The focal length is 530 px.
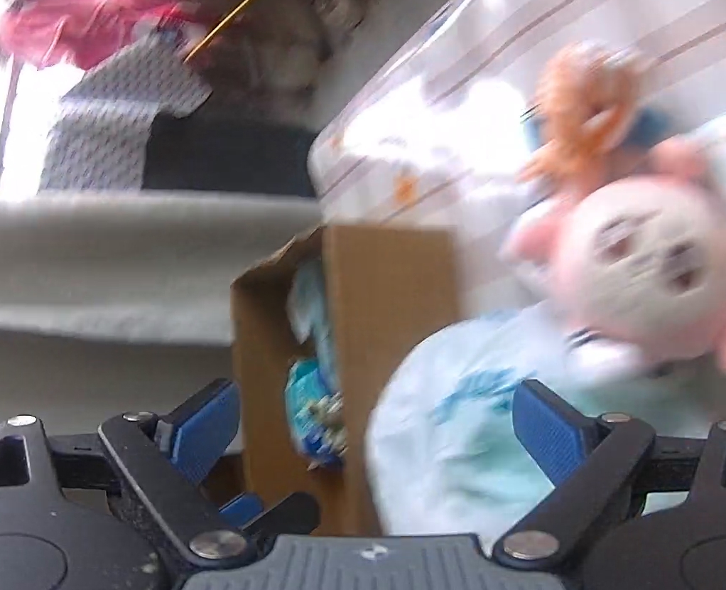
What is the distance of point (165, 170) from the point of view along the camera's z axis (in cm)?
115.5

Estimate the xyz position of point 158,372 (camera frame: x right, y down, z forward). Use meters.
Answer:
(-0.406, 0.156, 0.996)

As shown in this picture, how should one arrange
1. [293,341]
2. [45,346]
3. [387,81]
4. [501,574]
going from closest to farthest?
1. [501,574]
2. [387,81]
3. [293,341]
4. [45,346]

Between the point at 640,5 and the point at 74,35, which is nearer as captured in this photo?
the point at 640,5

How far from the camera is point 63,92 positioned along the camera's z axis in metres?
1.080

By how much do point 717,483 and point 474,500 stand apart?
20.0 cm

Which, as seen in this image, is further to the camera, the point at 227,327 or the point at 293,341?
the point at 227,327

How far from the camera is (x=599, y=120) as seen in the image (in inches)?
10.08

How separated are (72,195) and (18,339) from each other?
11.65 inches

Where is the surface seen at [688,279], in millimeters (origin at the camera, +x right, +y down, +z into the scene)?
(149, -6, 212)

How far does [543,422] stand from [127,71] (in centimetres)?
133.6

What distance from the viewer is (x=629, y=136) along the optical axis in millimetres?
267

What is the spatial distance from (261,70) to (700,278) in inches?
67.79

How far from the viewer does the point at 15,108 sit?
1.530 metres

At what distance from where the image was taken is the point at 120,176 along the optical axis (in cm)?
110.0

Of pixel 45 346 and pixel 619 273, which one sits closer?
pixel 619 273

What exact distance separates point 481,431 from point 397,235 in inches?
8.64

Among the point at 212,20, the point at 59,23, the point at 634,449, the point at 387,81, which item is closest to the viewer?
the point at 634,449

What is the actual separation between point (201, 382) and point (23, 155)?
1.174 m

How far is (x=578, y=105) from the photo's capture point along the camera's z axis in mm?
257

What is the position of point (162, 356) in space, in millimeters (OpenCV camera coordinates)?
(-400, 125, 1007)

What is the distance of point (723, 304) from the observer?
21.6 cm

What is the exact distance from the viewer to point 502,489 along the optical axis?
232 mm
